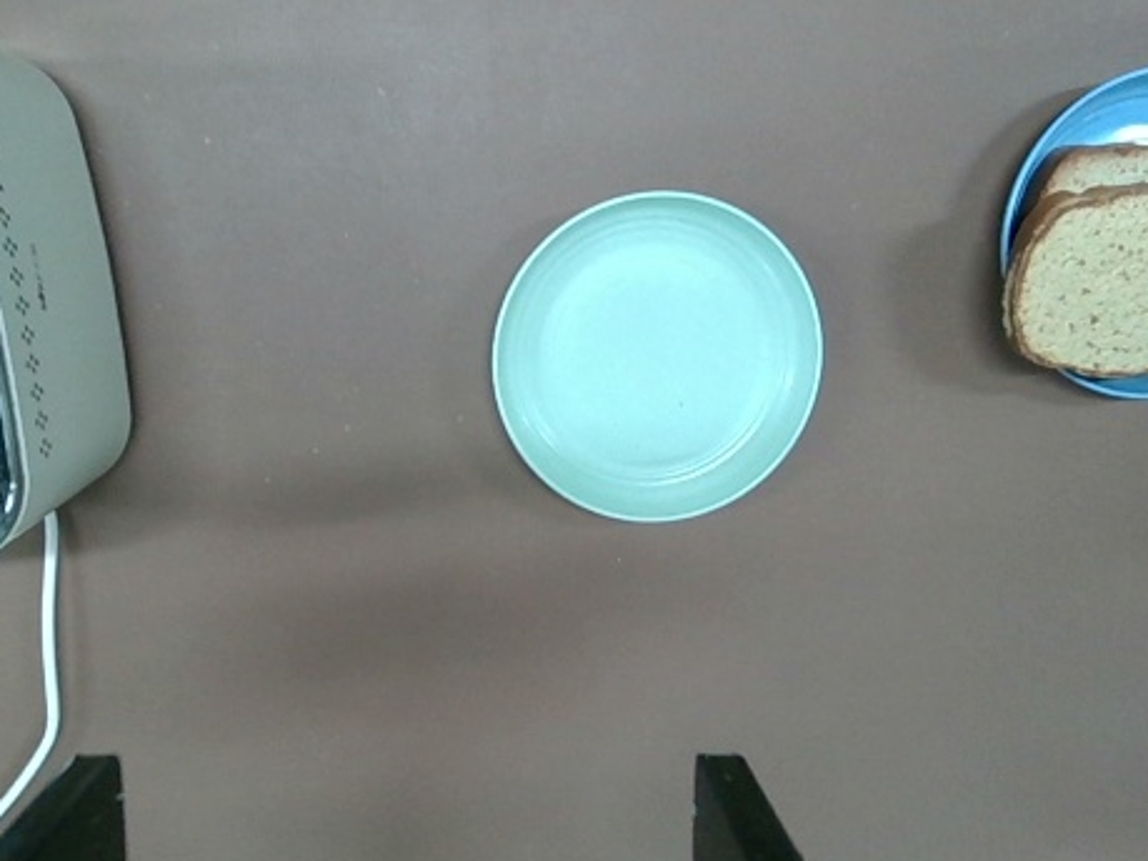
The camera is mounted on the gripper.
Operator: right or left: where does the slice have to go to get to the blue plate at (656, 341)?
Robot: left
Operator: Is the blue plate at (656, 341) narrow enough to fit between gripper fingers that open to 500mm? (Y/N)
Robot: Y
